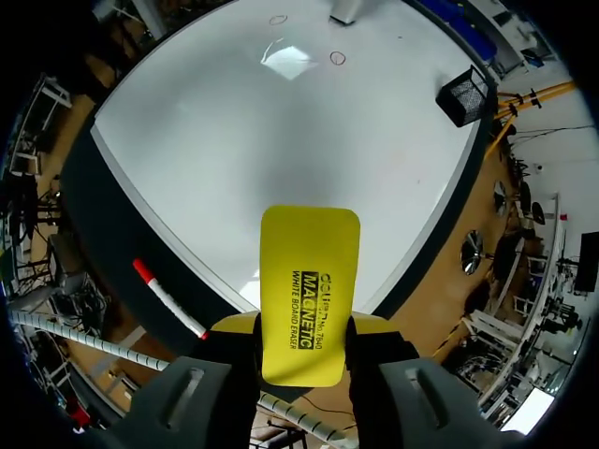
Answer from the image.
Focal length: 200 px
For this image, is the spot at column 294, row 255 less than 0.05 meters away from the camera? Answer yes or no.
No.
quick q: the spot at column 215, row 257 under 0.4 meters from the cam? Answer yes or no.
Yes.
Could you figure out which of the spot at column 160, row 139 and the spot at column 432, row 144 is farther away?
spot at column 432, row 144
Report the depth value at the spot at column 373, row 166. Report lengths in m.
0.229
